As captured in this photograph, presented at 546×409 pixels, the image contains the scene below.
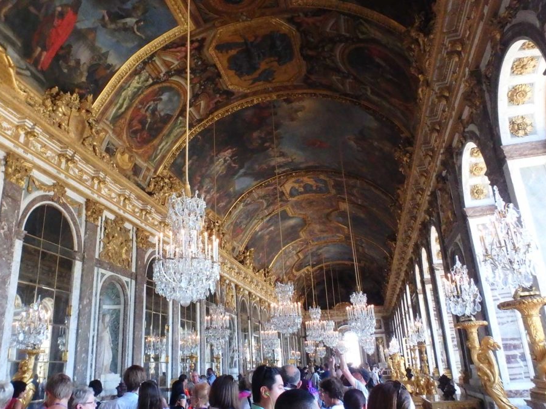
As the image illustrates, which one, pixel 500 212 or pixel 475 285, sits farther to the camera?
pixel 475 285

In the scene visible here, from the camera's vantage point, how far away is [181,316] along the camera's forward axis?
14437 millimetres

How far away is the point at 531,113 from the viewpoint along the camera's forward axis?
5532 millimetres

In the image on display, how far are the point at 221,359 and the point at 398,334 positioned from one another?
18.8 metres

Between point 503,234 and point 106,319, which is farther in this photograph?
point 106,319

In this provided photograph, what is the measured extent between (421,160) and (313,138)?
6.45m

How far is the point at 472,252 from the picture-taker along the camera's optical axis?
7.66 m

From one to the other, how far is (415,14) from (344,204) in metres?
15.8

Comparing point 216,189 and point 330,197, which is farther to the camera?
point 330,197

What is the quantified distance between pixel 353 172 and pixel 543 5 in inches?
584

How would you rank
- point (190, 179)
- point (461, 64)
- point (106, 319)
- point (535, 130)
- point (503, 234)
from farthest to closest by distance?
point (190, 179) → point (106, 319) → point (461, 64) → point (535, 130) → point (503, 234)

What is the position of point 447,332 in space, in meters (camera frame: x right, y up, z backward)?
(4.70, -3.46, -11.41)

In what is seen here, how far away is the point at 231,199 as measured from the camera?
19180mm

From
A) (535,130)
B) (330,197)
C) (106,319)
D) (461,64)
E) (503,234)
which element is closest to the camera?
(503,234)

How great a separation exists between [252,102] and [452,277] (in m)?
8.83

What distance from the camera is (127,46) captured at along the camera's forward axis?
10.2m

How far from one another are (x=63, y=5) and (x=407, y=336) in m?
18.9

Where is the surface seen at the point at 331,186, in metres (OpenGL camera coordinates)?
(2.93, 0.88, -21.34)

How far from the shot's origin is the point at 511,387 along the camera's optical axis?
670 cm

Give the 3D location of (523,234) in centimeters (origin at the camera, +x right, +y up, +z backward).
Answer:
(248, -29, -416)

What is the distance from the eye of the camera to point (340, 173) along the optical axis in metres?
19.4

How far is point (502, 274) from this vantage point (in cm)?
429

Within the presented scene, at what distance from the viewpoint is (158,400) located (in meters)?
3.55
